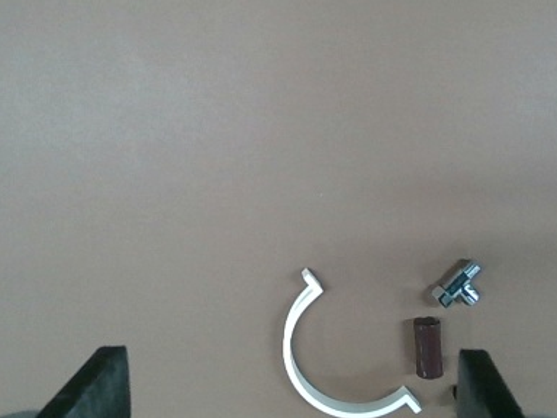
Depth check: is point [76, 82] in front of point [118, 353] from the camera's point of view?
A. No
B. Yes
A.
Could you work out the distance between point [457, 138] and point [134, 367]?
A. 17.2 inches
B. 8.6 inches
A.
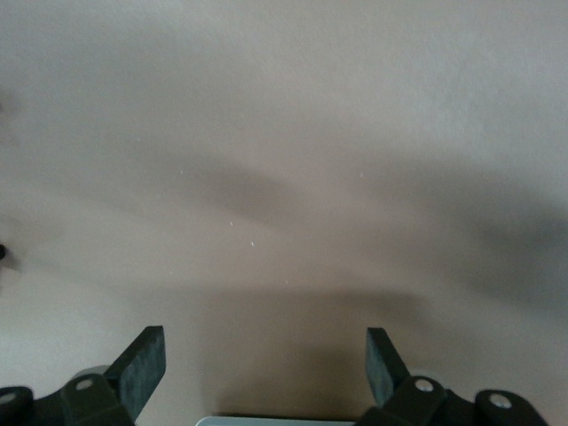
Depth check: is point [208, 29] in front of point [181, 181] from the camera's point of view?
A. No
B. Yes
B.
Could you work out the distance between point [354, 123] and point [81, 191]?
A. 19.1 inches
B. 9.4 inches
B.
